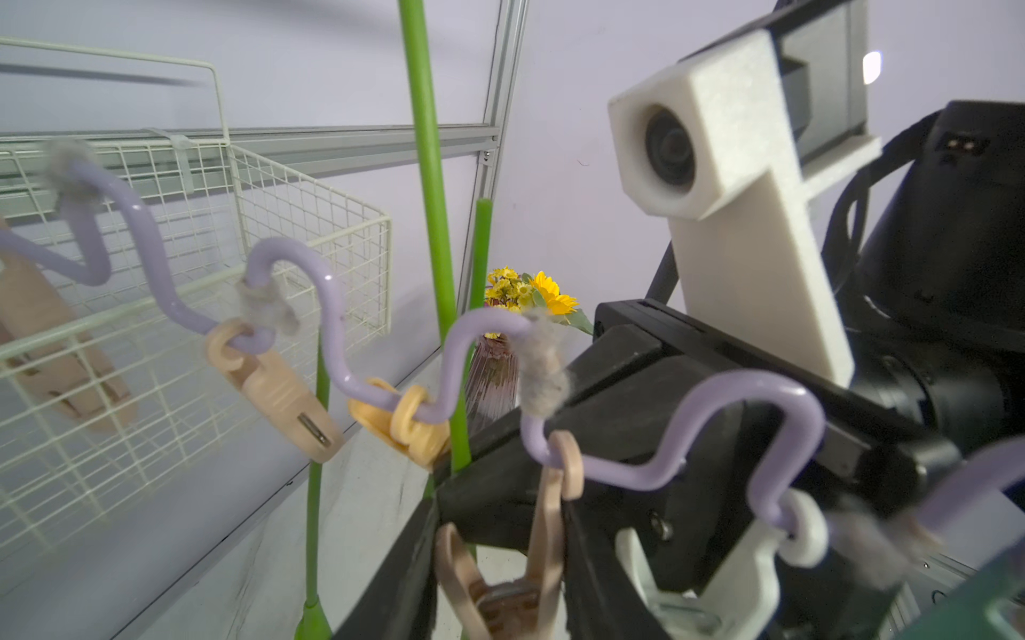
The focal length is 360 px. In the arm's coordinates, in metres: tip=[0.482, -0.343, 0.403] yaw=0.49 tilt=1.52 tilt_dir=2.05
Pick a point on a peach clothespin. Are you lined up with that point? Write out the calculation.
Peach clothespin: pixel (545, 532)
Going straight down, the gripper lands at: (504, 518)
Offset right in the image ≈ 0.007 m
Offset up in the image ≈ -0.010 m
Image right, in the arm's axes = (cos(yaw), sin(yaw)) = (cos(0.49), sin(0.49)) = (0.882, 0.471)
Image up, in the arm's axes = (-sin(yaw), cos(yaw)) = (-0.471, 0.882)
Move = offset right * image right + offset up * image up = 0.007 * (0.882, 0.471) + (-0.010) * (-0.471, 0.882) = (0.011, -0.006) m
New position = tip + move = (0.482, -0.343) + (0.011, -0.006) = (0.493, -0.349) m
Distance to move = sqrt(0.011^2 + (-0.006)^2) = 0.013 m
Lined up (within 0.02 m)? 0.013 < 0.02, so yes
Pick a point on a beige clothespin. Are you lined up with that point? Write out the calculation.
Beige clothespin: pixel (545, 500)
Going straight down, the gripper lands at: (504, 518)
Offset right in the image ≈ 0.006 m
Offset up in the image ≈ -0.006 m (as if seen from straight overhead; perspective puts the point's pixel above the landing spot)
Image right, in the arm's axes = (cos(yaw), sin(yaw)) = (cos(0.49), sin(0.49)) = (0.882, 0.471)
Image up, in the arm's axes = (-sin(yaw), cos(yaw)) = (-0.471, 0.882)
Move = offset right * image right + offset up * image up = 0.006 * (0.882, 0.471) + (-0.006) * (-0.471, 0.882) = (0.008, -0.002) m
New position = tip + move = (0.482, -0.343) + (0.008, -0.002) = (0.490, -0.345) m
Distance to move = sqrt(0.008^2 + (-0.002)^2) = 0.008 m
Lined up (within 0.02 m)? 0.008 < 0.02, so yes
